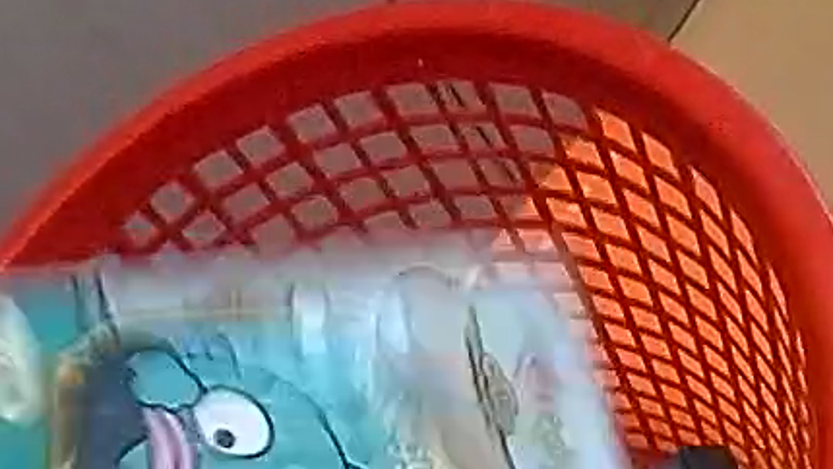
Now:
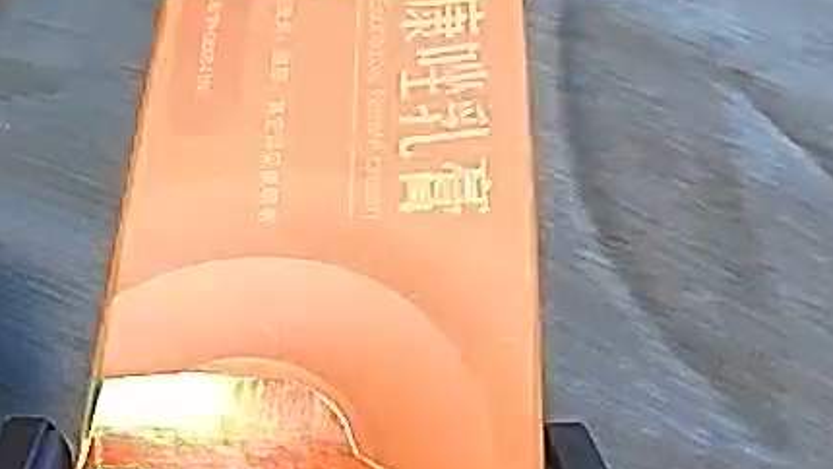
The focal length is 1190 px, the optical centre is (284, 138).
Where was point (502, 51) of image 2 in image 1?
out of view
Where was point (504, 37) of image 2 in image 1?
out of view
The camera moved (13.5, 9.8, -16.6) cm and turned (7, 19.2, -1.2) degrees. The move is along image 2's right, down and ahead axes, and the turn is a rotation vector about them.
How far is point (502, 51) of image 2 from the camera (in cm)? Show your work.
In image 1: out of view, so can't triangulate
Depth by eye ≈ 13.1 cm
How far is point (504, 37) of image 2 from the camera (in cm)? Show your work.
In image 1: out of view, so can't triangulate
Depth by eye ≈ 13.2 cm
